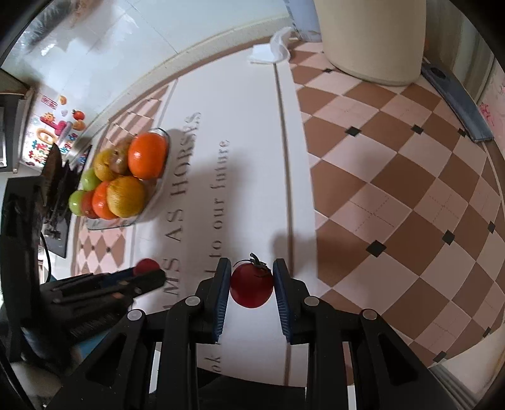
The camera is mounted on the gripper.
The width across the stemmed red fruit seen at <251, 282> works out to 2.9 centimetres.
